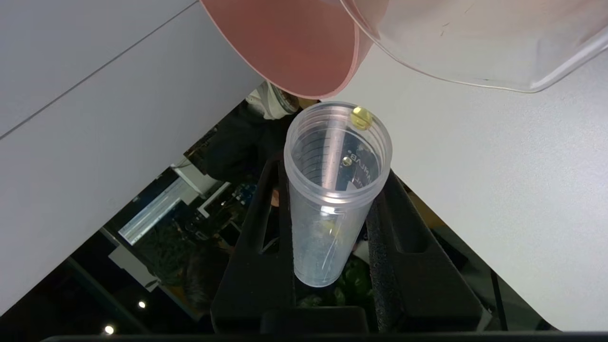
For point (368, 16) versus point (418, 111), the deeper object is point (418, 111).
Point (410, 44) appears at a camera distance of 9.8 cm.
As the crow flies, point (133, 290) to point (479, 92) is 303.0 cm.
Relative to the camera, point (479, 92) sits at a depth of 21.7 cm.
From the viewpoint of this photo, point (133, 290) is 258.4 cm away.
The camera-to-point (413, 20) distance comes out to 10.1 cm.
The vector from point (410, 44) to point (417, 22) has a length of 1.0 cm.
